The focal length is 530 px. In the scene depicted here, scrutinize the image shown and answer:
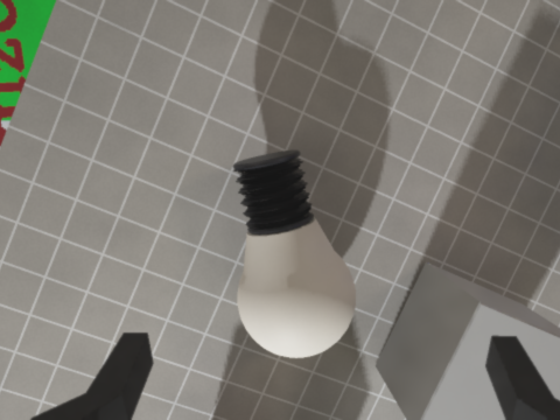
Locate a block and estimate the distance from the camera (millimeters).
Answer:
[455,349], 180 millimeters

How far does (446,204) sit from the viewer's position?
224mm

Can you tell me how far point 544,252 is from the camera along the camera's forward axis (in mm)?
232

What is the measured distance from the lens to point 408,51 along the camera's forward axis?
0.693ft

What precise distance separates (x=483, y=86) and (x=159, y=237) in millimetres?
148

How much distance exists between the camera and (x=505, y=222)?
22.8cm

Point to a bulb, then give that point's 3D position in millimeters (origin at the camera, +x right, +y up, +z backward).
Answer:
[288, 263], at (3, -18, -182)

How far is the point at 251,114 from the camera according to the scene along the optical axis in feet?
0.689

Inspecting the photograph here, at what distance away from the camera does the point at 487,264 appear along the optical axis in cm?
23.1

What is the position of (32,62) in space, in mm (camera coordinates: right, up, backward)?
(-91, 55, -200)

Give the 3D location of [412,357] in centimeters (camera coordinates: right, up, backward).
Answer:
(5.2, -5.8, -20.5)

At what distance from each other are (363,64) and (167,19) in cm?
7.8

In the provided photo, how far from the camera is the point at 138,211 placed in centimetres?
21.2

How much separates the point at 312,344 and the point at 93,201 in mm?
101

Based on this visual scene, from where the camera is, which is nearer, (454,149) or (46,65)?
(46,65)

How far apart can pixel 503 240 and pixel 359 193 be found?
0.070m

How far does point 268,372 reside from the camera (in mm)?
230
